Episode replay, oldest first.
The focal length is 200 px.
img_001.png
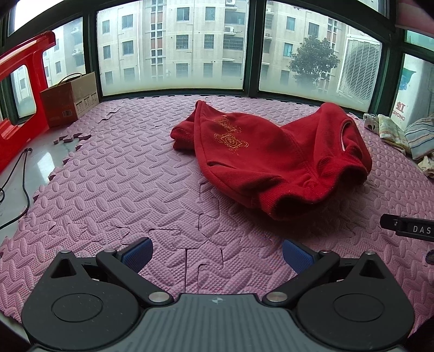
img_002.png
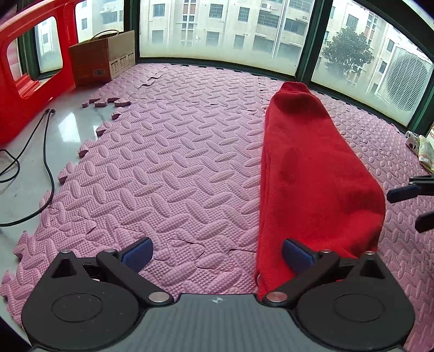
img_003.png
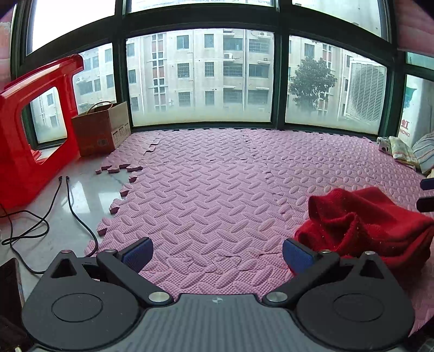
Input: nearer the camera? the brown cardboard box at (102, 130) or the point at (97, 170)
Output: point at (97, 170)
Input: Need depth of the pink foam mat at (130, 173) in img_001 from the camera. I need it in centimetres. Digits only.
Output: 28.0
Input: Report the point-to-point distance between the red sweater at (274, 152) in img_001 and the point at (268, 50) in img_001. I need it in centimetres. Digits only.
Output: 52.5
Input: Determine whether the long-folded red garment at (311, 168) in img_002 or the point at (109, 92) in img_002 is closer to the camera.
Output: long-folded red garment at (311, 168) in img_002
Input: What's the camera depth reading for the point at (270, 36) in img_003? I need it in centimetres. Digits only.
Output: 57.0
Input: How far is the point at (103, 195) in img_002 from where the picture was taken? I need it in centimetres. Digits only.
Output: 20.1
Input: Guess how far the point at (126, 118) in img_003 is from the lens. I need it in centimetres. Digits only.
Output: 65.9
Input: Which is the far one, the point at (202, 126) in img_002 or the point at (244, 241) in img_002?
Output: point at (202, 126) in img_002
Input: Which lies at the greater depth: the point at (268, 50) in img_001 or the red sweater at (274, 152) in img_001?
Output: point at (268, 50) in img_001
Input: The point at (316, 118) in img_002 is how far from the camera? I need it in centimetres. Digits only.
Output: 31.2
